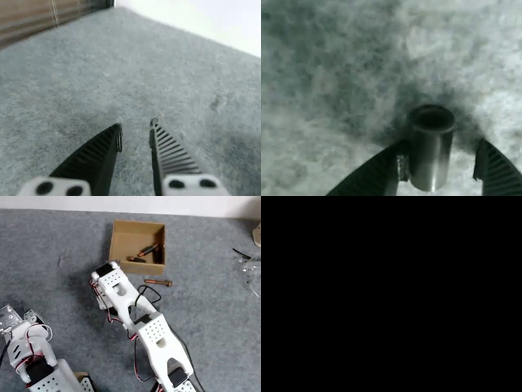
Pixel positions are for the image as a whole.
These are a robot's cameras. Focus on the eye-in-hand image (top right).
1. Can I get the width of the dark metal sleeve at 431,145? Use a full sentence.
The span of the dark metal sleeve at 431,145 from edge to edge is 17 millimetres.
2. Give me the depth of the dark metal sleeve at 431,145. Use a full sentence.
The scene depth at the dark metal sleeve at 431,145 is 98 millimetres.
